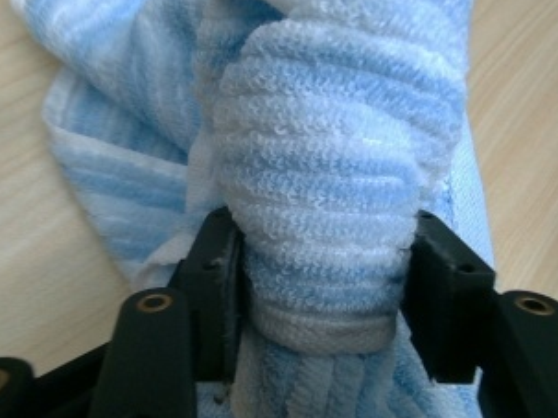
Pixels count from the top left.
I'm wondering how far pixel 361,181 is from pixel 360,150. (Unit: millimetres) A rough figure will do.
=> 6 millimeters
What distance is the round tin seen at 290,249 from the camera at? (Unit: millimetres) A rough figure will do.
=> not visible
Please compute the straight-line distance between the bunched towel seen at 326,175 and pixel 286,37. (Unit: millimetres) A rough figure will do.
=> 26 millimeters
